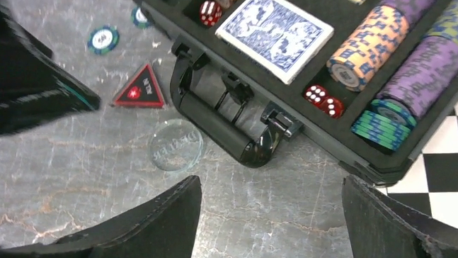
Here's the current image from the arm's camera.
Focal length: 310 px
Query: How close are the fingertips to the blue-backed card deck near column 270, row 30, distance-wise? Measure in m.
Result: 0.180 metres
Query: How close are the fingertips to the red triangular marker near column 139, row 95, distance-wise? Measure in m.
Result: 0.250 metres
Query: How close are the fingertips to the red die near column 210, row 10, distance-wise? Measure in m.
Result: 0.232 metres
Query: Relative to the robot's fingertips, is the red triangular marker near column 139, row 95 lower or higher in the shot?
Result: higher
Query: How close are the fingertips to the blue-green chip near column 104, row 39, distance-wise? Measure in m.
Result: 0.341 metres
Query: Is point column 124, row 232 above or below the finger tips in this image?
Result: below
